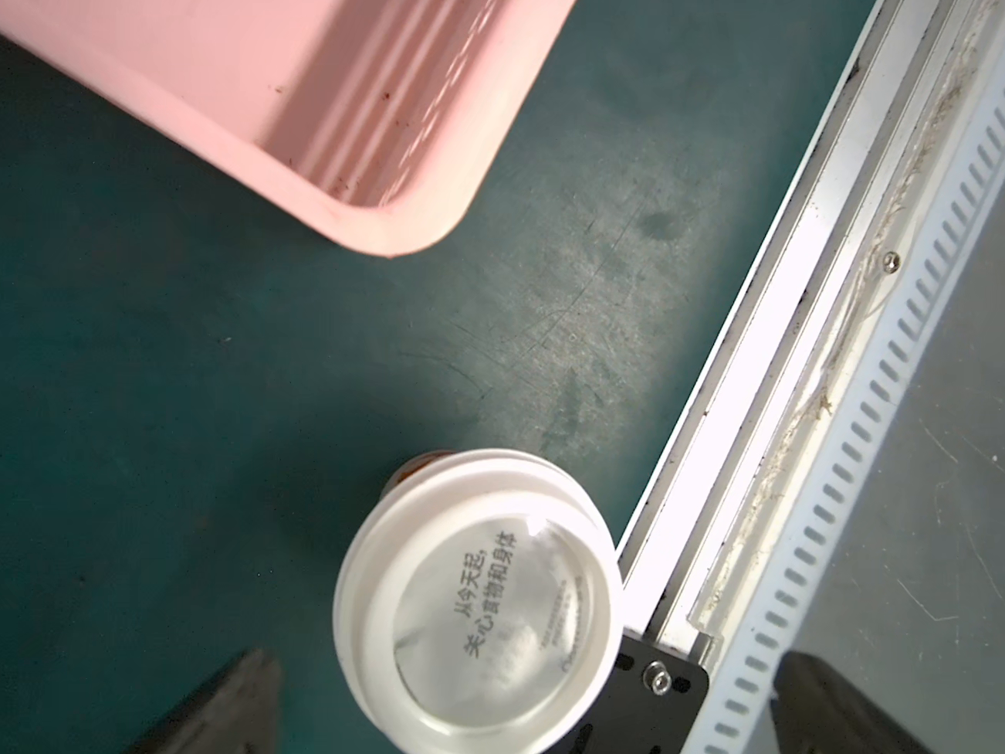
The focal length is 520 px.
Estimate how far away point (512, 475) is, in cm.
12.4
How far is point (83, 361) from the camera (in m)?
0.147
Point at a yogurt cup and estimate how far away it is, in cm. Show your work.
Location: (477, 586)
Edges: (333, 614), (616, 609)
Apparent size = √((616 - 333)² + (614 - 609)²) = 283 px
True size ≈ 6.7 cm
Depth = focal length × true size / apparent size = 520 × 6.7 / 283 = 12.3 cm
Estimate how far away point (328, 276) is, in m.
0.167
